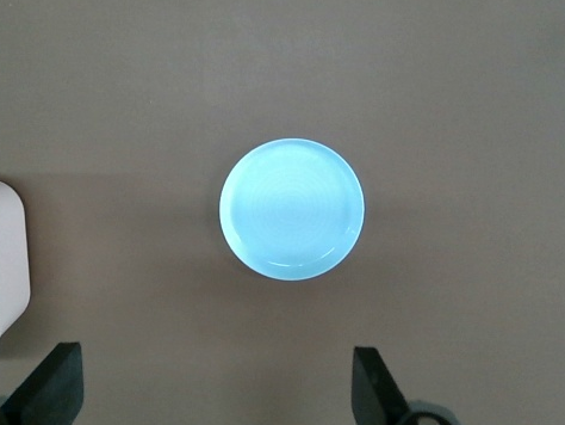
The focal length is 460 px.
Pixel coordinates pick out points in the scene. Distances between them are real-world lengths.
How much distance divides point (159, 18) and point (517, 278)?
583 mm

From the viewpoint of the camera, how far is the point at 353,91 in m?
0.59

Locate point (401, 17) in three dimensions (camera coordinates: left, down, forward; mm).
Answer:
(-147, -243, 571)

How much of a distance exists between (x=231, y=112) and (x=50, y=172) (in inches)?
9.92

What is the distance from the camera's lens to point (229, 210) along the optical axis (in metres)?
0.60

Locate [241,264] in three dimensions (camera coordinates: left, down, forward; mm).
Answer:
(56, 69, 624)

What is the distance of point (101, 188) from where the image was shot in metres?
0.59

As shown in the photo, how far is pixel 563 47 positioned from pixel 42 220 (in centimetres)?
70.9

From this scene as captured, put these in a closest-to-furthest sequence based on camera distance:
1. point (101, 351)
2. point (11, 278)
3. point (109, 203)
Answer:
1. point (11, 278)
2. point (109, 203)
3. point (101, 351)

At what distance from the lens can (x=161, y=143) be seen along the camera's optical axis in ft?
1.93

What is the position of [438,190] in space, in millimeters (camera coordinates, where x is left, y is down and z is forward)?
(-203, -30, 617)

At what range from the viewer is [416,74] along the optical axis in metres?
0.59

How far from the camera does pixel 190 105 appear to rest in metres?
0.58

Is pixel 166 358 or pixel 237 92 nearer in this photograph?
pixel 237 92

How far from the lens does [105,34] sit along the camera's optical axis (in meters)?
0.56

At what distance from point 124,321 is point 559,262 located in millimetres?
596

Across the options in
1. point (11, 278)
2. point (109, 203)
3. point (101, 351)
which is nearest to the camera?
point (11, 278)

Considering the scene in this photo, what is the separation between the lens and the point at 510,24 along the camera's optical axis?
0.58 meters

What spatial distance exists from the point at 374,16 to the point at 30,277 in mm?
569

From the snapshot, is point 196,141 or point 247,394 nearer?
point 196,141

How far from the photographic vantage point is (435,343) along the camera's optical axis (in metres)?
0.66

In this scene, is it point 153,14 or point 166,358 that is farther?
point 166,358

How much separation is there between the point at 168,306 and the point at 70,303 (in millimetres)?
136
